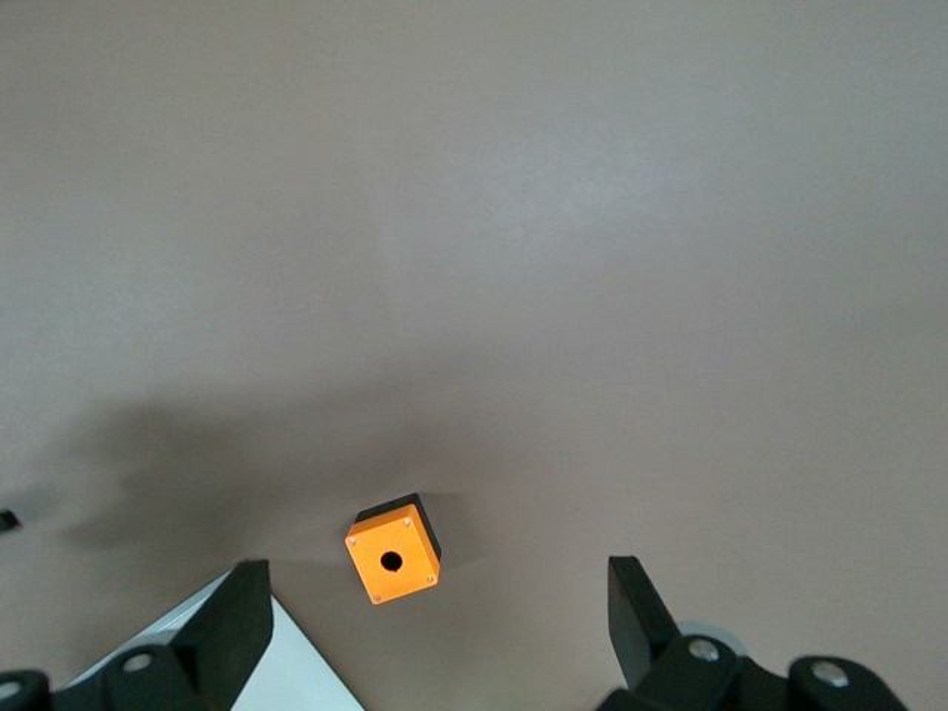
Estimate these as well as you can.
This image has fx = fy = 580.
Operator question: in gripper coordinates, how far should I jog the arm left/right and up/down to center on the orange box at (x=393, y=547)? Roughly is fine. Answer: 69 millimetres left / 174 millimetres down
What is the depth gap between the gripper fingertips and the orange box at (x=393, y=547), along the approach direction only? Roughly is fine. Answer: 387 millimetres
